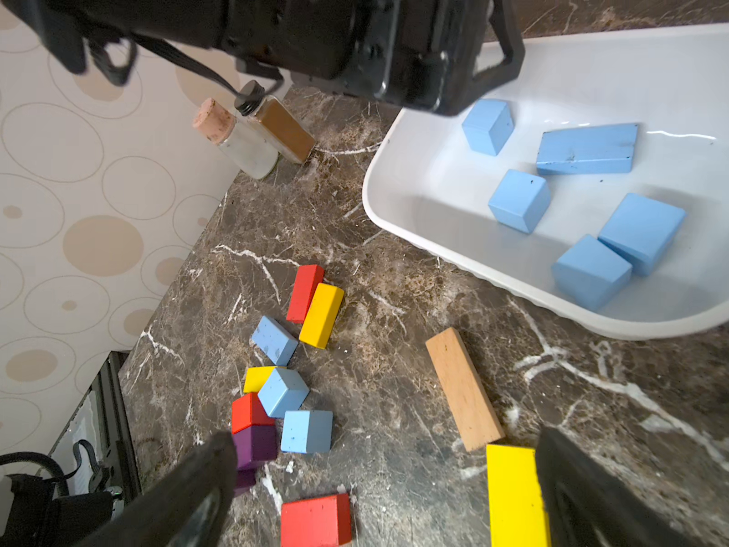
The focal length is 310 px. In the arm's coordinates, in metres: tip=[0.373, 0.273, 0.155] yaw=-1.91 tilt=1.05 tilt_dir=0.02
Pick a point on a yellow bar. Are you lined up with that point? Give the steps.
Yellow bar: pixel (512, 492)
Going straight down, the gripper lands at: (491, 446)
Gap right in the image ≈ 0.009 m
Gap up in the image ≈ -0.022 m
Image right, in the arm's axes = (cos(yaw), sin(yaw)) = (cos(-1.91), sin(-1.91)) = (-0.333, -0.943)
Image up, in the arm's axes = (-sin(yaw), cos(yaw)) = (0.943, -0.333)
Move = gap right × image right + gap up × image up = 0.009 × (-0.333, -0.943) + (-0.022) × (0.943, -0.333) = (-0.024, -0.001) m
Goal = tip + move = (0.373, 0.273) + (-0.024, -0.001) = (0.349, 0.272) m
Distance to move = √((-0.024)² + (-0.001)²) = 0.024 m
Lined up (within 0.02 m)? 0.024 ≥ 0.02, so no
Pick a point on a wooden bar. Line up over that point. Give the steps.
Wooden bar: pixel (463, 389)
Going straight down, the gripper lands at: (491, 446)
Gap right in the image ≈ -0.014 m
Gap up in the image ≈ 0.032 m
Image right, in the arm's axes = (cos(yaw), sin(yaw)) = (cos(-1.91), sin(-1.91)) = (-0.333, -0.943)
Image up, in the arm's axes = (-sin(yaw), cos(yaw)) = (0.943, -0.333)
Move = gap right × image right + gap up × image up = -0.014 × (-0.333, -0.943) + 0.032 × (0.943, -0.333) = (0.035, 0.003) m
Goal = tip + move = (0.373, 0.273) + (0.035, 0.003) = (0.408, 0.276) m
Distance to move = √(0.035² + 0.003²) = 0.035 m
Already lined up (within 0.02 m)? 0.035 ≥ 0.02, so no
